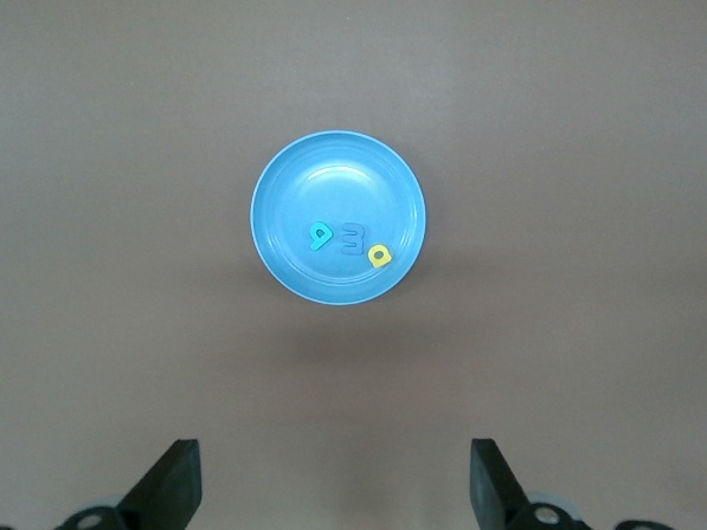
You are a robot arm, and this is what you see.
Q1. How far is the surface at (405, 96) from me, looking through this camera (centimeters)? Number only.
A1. 51.6

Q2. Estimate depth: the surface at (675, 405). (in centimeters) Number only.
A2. 58.8

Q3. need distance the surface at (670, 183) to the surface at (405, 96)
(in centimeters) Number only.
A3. 32.9

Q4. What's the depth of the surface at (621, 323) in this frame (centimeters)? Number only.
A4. 56.6

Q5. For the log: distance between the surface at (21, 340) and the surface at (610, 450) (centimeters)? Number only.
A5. 78.5

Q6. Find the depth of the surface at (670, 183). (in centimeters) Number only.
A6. 52.9

